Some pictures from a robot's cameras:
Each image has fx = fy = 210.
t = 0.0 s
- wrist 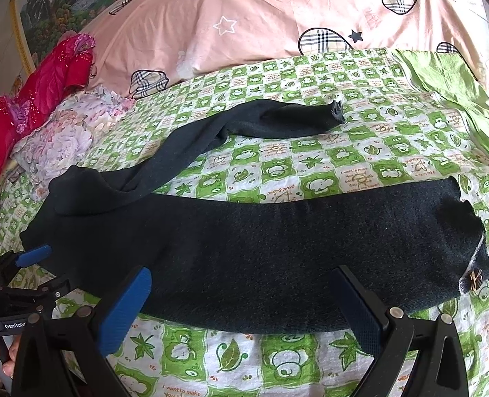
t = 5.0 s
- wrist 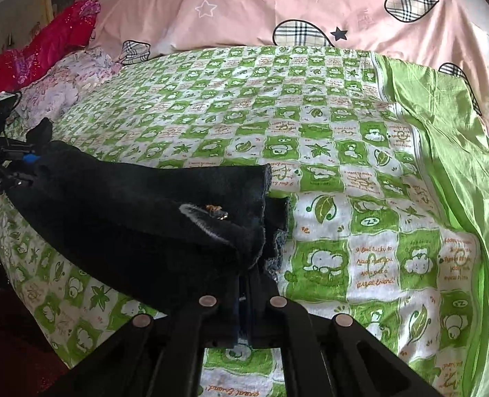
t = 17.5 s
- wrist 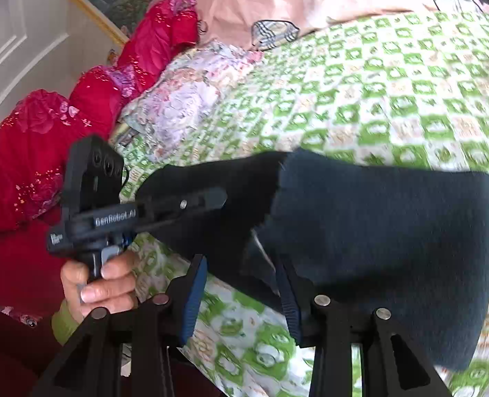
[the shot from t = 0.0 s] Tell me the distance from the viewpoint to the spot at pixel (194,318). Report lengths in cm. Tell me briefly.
About 13.7 cm.
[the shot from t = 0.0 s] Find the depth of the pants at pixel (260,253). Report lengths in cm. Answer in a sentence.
The camera is 16.8 cm from the pants at pixel (260,253).
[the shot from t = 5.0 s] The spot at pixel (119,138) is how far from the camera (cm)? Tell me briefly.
Somewhere near 31.0 cm.
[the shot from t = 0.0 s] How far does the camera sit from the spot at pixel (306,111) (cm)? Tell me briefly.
Approximately 28.6 cm.
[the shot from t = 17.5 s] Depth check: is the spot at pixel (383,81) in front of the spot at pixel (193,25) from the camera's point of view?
Yes.
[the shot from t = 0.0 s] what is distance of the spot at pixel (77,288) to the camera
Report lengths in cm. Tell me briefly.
Close to 18.2 cm.
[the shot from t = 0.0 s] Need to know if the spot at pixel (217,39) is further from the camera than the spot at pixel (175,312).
Yes.
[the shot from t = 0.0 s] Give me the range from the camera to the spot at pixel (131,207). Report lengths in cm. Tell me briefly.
Roughly 24.9 cm.
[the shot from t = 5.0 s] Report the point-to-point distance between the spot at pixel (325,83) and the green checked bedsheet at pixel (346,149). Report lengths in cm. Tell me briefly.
Estimated: 23.2 cm.
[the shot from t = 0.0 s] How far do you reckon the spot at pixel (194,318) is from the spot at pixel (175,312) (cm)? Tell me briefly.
Somewhere around 1.8 cm.
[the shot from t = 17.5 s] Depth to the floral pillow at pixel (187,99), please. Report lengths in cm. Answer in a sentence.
The floral pillow at pixel (187,99) sits about 54.7 cm away.
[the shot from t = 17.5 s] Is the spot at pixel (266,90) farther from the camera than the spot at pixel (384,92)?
Yes.
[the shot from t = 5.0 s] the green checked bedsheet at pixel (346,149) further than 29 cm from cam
No.
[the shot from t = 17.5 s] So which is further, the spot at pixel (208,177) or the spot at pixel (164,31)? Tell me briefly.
Farther: the spot at pixel (164,31)
